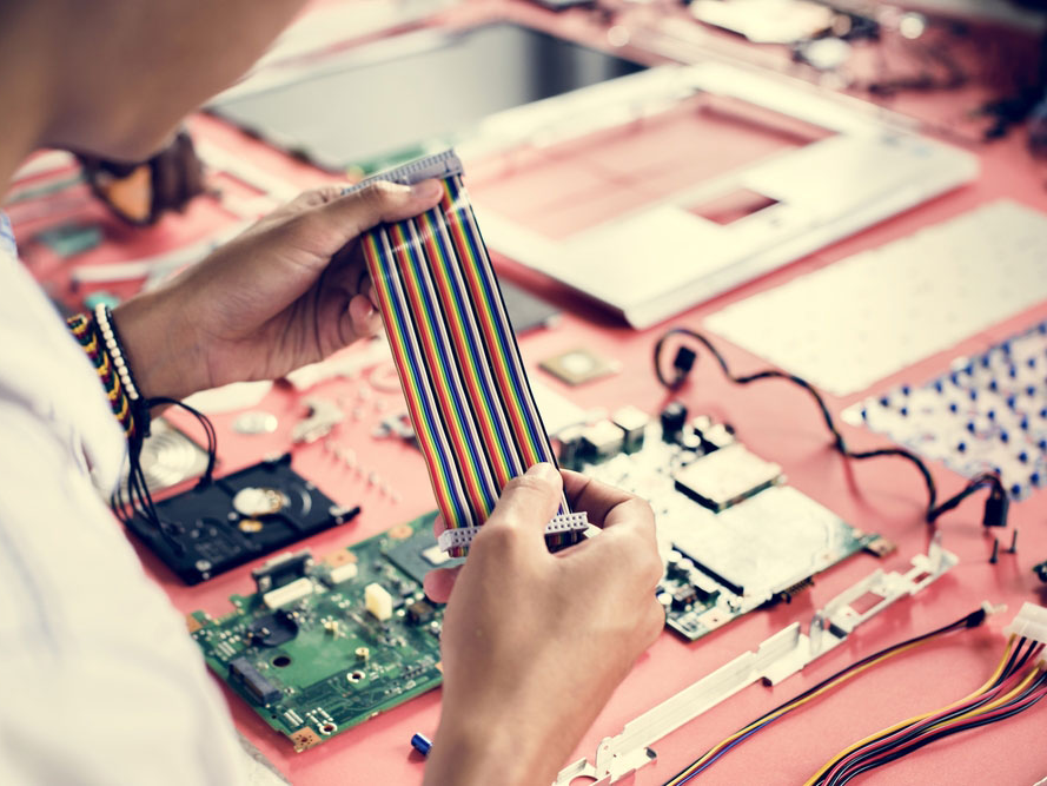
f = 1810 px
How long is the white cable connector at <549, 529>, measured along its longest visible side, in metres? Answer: 0.057
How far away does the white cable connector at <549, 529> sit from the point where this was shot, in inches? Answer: 26.7
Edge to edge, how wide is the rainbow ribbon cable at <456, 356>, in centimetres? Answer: 4.7
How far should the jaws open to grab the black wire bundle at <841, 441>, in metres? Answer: 0.010
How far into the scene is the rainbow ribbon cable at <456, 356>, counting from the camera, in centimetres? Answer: 71.7
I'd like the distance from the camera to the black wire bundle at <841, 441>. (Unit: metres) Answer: 0.855
